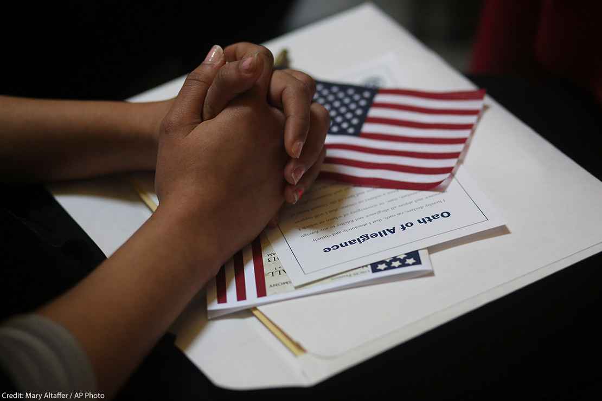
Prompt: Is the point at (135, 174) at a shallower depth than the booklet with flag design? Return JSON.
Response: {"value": false}

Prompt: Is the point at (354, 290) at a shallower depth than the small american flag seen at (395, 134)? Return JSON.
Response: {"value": true}

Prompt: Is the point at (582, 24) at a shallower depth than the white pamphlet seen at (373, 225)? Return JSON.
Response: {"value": false}

